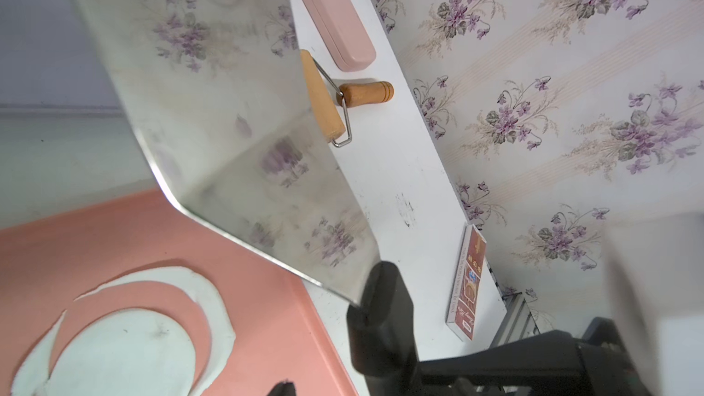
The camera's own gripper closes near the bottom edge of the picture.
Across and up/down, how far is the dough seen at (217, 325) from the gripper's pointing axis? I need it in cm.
12.4 centimetres to the left, 9.0 centimetres down
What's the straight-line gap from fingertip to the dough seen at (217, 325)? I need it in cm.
19.4 centimetres
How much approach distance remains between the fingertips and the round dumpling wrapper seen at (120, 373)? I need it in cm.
7.2 centimetres
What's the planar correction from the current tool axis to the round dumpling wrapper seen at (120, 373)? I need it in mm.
163 millimetres to the left, 83 millimetres down
